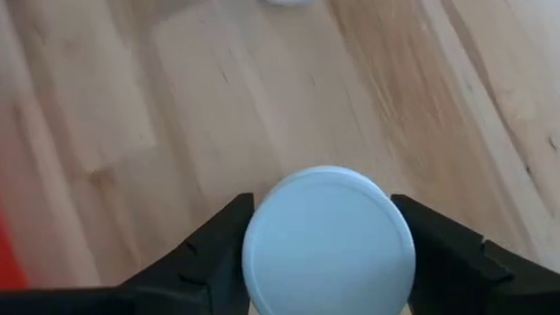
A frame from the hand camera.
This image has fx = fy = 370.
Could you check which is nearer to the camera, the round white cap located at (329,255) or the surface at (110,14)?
the round white cap located at (329,255)

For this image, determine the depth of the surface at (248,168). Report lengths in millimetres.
152 millimetres

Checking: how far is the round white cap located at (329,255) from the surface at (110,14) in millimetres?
149 millimetres

